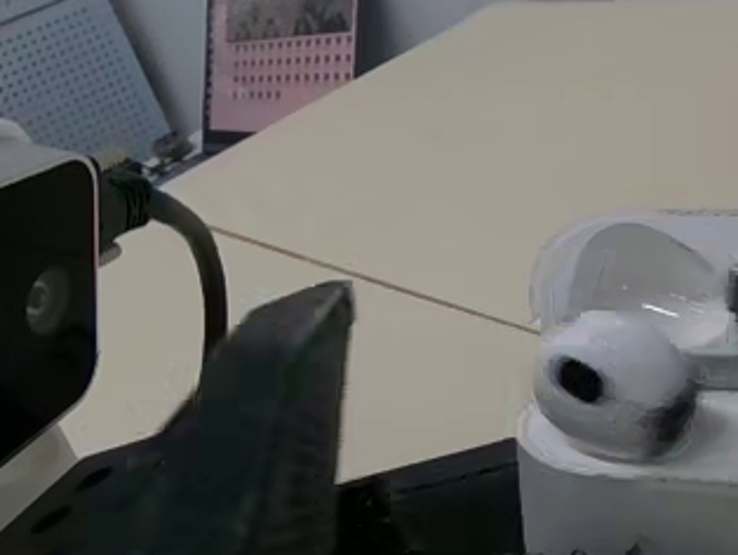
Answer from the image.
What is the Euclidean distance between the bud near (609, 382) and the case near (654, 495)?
I'd say 1.2 centimeters.
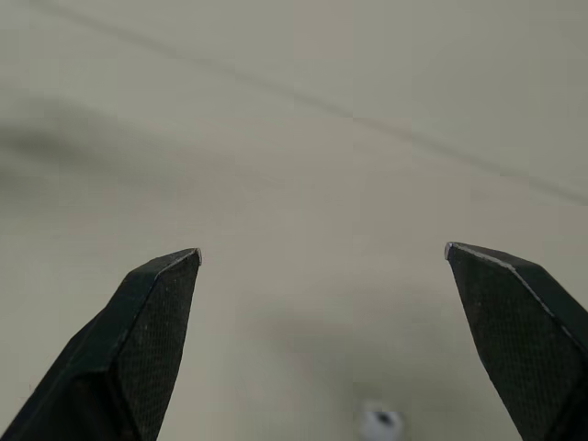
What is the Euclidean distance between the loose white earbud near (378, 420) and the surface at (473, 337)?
I'd say 4.4 centimeters.
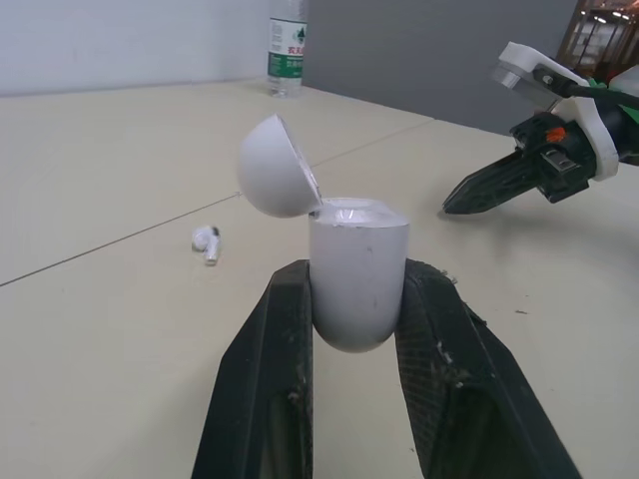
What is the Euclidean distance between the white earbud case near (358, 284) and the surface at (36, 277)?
I'd say 20.9 centimeters.
